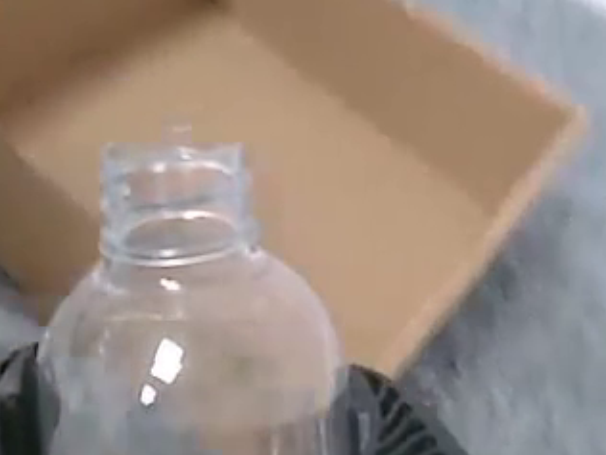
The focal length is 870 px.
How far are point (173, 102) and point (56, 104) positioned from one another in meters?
0.04

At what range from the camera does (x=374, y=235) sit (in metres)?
0.30

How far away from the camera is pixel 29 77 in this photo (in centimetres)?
28.3

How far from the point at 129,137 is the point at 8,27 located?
5.4cm

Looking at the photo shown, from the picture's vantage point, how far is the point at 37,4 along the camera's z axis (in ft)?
0.88

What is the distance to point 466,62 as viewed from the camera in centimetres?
30.2

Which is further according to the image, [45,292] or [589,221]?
[589,221]

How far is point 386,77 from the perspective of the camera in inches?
12.64

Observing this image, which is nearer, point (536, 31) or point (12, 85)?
point (12, 85)

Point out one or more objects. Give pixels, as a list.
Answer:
- clear open-necked bottle (183, 358)

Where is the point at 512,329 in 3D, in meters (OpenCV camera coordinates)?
(0.065, 0.031, 0.284)

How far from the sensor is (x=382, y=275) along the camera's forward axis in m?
0.29

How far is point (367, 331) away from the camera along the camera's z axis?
0.894 ft

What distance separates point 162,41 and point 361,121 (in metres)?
0.08

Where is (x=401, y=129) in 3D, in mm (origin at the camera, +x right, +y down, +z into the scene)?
(36, -36, 328)

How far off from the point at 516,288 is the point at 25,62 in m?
0.18

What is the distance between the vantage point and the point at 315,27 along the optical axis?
0.33 meters
